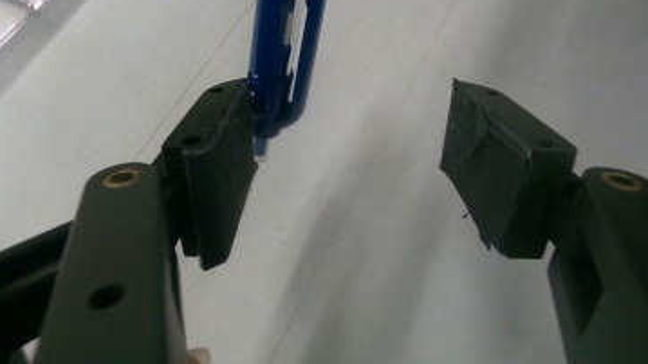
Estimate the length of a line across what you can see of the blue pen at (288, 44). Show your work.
Real span ≈ 1.6 cm
Endpoints: (254, 40), (317, 48)
Apparent span = sqrt((317 - 254)^2 + (48 - 40)^2) = 64 px
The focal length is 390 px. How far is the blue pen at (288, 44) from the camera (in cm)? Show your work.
Distance = focal length * real span / apparent span = 390 * 1.6 / 64 = 9.8 cm
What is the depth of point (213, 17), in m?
0.198
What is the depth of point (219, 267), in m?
0.142
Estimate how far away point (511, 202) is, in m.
0.082
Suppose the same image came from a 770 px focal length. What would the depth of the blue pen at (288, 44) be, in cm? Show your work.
Distance = focal length * real span / apparent span = 770 * 1.6 / 64 = 19.2 cm
